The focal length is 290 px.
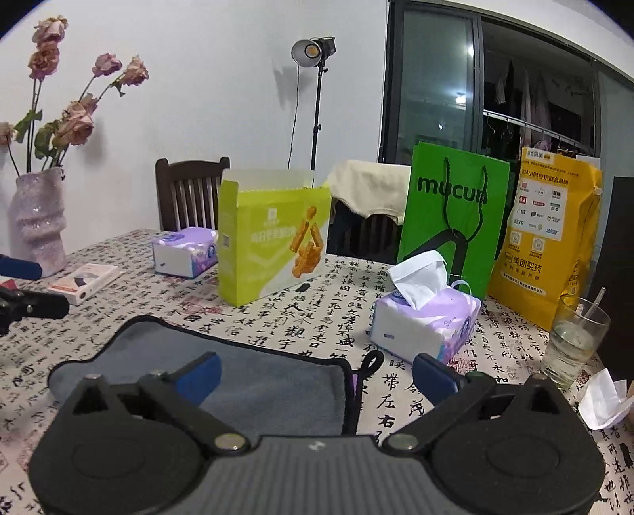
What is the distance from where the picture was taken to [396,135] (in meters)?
1.769

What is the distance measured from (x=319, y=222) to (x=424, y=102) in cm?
176.6

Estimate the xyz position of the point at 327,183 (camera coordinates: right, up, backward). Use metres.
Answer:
(0.039, 0.470, -1.309)

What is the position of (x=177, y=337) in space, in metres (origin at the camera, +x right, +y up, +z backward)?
(-0.173, -0.064, -0.327)

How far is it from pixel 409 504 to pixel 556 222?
0.535 metres

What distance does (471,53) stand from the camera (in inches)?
53.03

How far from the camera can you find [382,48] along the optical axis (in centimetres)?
147.4

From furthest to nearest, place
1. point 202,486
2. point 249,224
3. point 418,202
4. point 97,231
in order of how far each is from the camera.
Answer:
point 97,231 → point 418,202 → point 249,224 → point 202,486

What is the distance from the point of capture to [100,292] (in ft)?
1.399

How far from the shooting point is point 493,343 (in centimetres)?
37.9

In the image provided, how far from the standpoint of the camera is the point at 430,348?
306mm

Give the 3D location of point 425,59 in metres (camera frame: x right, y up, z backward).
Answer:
(0.742, 1.567, -1.493)

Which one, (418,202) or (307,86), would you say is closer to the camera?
(418,202)

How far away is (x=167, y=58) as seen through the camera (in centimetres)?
71.1

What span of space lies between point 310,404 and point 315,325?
0.165 metres

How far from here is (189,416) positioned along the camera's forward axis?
0.063 meters

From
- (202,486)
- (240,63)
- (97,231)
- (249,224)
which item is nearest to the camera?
(202,486)

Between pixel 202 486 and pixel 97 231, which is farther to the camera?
pixel 97 231

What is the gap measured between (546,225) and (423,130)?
168.9cm

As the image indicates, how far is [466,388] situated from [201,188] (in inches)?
47.93

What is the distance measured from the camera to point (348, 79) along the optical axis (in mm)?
1584

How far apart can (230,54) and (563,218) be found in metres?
1.423

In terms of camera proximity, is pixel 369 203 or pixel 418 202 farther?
pixel 369 203
